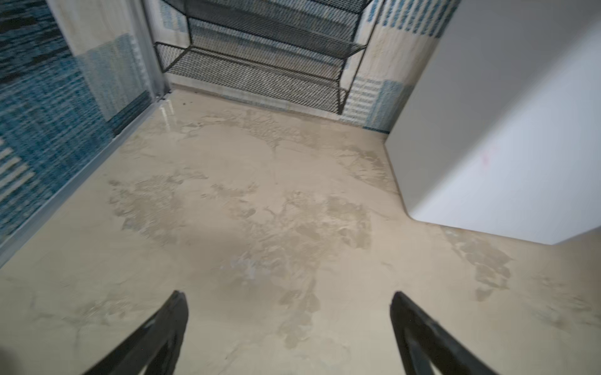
What distance separates point x=218, y=112 from the camera? I'd say 46 cm.
Of point x=219, y=91 and point x=321, y=346, which is a longer way from the camera? The farther one is point x=219, y=91.
Tell me how far into the scene point x=382, y=200 sits, measured from the camera. I'd estimate 37 cm.
Distance of point x=218, y=112 relative to point x=321, y=346? Straight line: 43 cm.
Point x=447, y=198 and point x=164, y=17: which is further from the camera? Point x=164, y=17 is further.
From the camera, how far is point x=367, y=214? Approximately 34 cm.
How far off is point x=382, y=200 from point x=164, y=17? Estimated: 52 cm.
